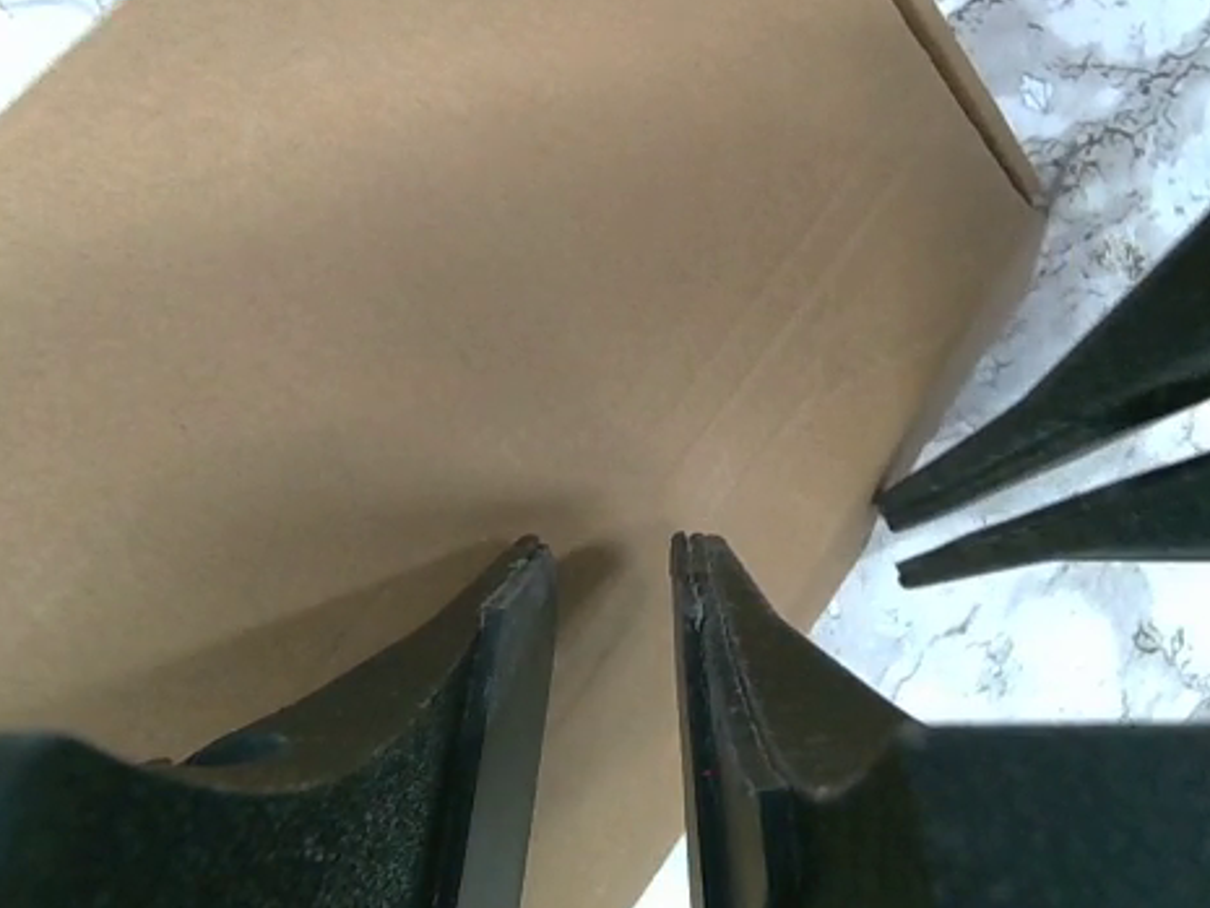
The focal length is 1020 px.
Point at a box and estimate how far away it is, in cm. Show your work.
Pixel: (558, 183)
Edge pixels: (34, 86), (828, 592)
Size in pixels = sqrt((828 - 34)**2 + (592 - 86)**2) = 942 px
Physical size ~ 15.3 cm
Depth = focal length * physical size / size in pixels = 1020 * 15.3 / 942 = 16.6 cm
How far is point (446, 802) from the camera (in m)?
0.078
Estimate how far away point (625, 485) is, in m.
0.163
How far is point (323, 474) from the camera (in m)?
0.141
